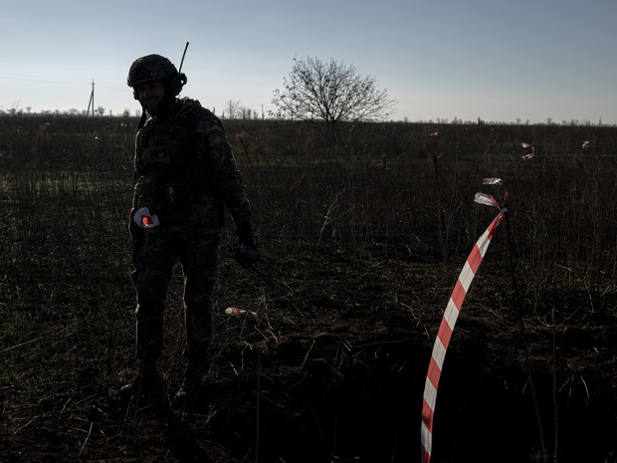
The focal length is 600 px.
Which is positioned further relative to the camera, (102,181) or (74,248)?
(102,181)

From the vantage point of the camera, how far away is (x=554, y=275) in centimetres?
539

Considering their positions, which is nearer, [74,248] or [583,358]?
[583,358]

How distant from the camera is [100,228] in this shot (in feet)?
21.2

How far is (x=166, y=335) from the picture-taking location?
4168 mm

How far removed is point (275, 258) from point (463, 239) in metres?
2.30

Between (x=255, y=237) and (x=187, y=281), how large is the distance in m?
3.46

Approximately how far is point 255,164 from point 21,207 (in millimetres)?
5604

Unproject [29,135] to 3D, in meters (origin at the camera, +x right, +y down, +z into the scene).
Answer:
(-7.97, -2.73, 17.02)

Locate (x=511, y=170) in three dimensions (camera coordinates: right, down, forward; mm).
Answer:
(4232, -1269, 12524)

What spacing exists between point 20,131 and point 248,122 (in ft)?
66.6

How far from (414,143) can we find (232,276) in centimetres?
1384

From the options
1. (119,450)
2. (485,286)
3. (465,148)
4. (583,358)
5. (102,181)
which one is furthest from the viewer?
(465,148)

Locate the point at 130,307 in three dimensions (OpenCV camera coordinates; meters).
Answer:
(-1.43, 0.61, 4.81)

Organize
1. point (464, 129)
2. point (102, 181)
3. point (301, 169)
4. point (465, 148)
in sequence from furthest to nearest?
point (464, 129), point (465, 148), point (301, 169), point (102, 181)

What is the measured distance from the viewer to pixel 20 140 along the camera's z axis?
577 inches

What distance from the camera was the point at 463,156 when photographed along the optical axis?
16.1 m

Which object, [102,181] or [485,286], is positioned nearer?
[485,286]

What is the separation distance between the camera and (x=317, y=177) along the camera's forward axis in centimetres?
1147

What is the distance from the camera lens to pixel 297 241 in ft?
22.8

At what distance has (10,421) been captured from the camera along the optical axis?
123 inches

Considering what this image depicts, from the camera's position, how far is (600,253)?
5.82 meters

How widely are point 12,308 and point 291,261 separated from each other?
261cm
